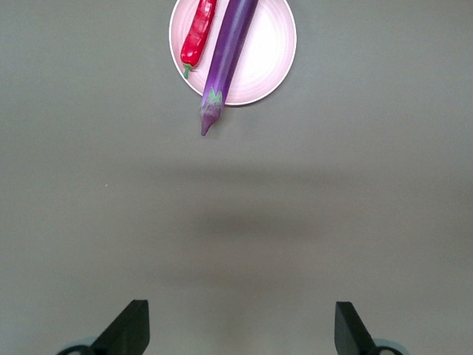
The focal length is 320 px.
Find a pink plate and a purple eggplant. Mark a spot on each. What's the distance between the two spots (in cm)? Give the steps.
Pink plate: at (271, 43), depth ~ 50.8 cm
Purple eggplant: at (243, 1), depth ~ 46.4 cm
Difference across the image ~ 6.1 cm
Depth difference = 50.8 - 46.4 = 4.4 cm
Straight-line distance = sqrt(difference across the image**2 + depth difference**2) = sqrt(6.1**2 + 4.4**2) = 7.5 cm
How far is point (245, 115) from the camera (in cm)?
54.3
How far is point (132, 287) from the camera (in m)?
0.625
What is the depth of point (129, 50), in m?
0.513
